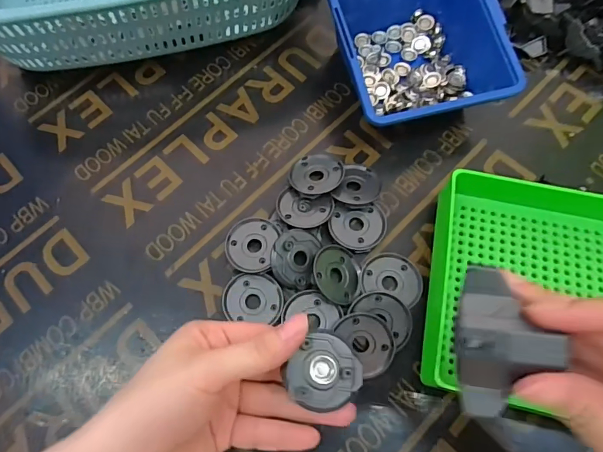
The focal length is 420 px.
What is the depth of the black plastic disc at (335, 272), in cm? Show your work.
Endpoints: (335, 245), (335, 304)
Actual size ≈ 4.2 cm
Size in the image = 304 − 245 = 59 px
Depth = focal length × actual size / size in the image = 420 × 4.2 / 59 = 29.9 cm
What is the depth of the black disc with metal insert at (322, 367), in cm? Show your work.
Endpoints: (346, 344), (299, 406)
Actual size ≈ 4.2 cm
Size in the image = √((346 − 299)² + (406 − 344)²) = 78 px
Depth = focal length × actual size / size in the image = 420 × 4.2 / 78 = 22.6 cm
